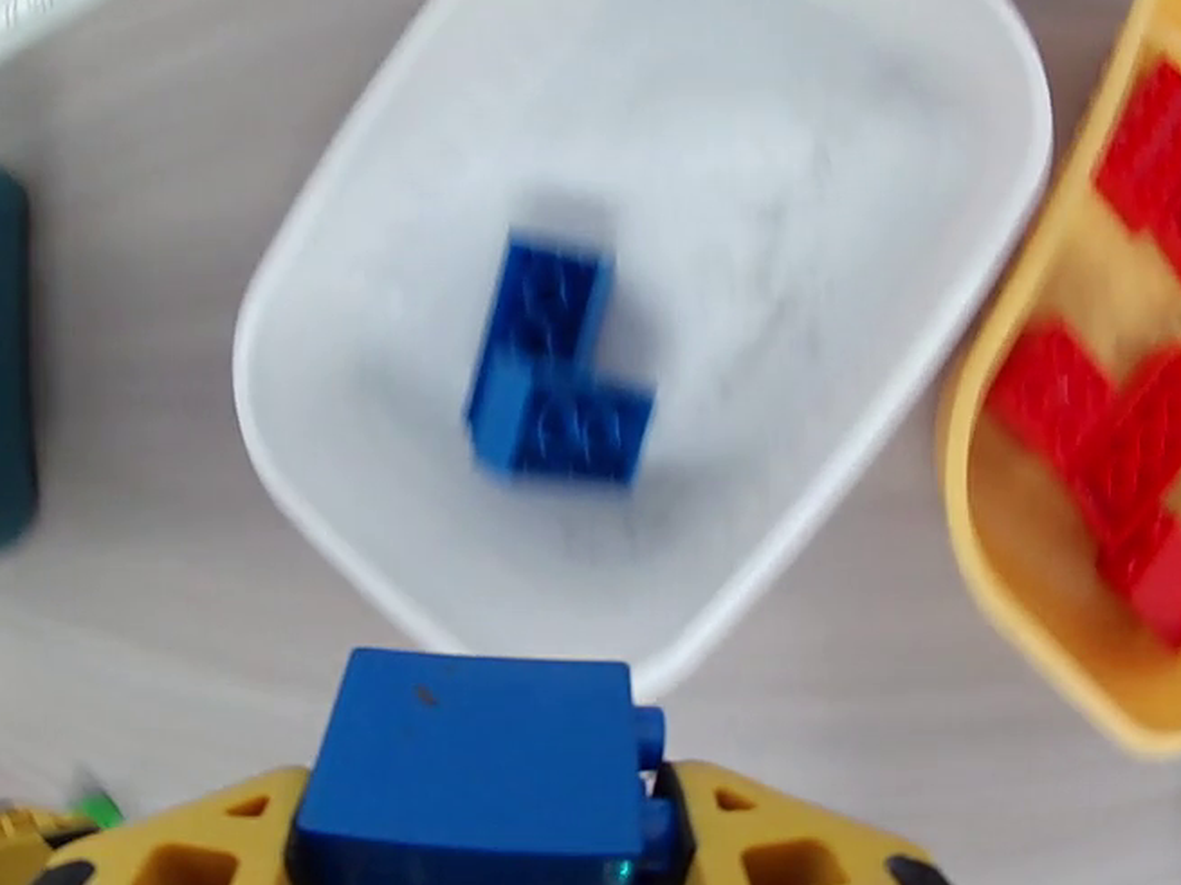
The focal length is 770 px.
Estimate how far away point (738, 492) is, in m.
0.229
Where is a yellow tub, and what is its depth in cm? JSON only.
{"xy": [1023, 543], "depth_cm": 20.3}
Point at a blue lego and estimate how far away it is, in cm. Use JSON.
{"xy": [502, 831], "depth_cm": 7.0}
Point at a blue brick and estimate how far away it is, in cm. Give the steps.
Position in the image: (552, 292)
Opposite edges: (486, 325), (591, 352)
Size in pixels = sqrt((591 - 486)^2 + (352 - 325)^2) = 108 px
True size ≈ 3.3 cm
Distance from the camera = focal length * true size / size in pixels = 770 * 3.3 / 108 = 23.5 cm
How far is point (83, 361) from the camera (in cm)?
33.6
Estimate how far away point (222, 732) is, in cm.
33.0
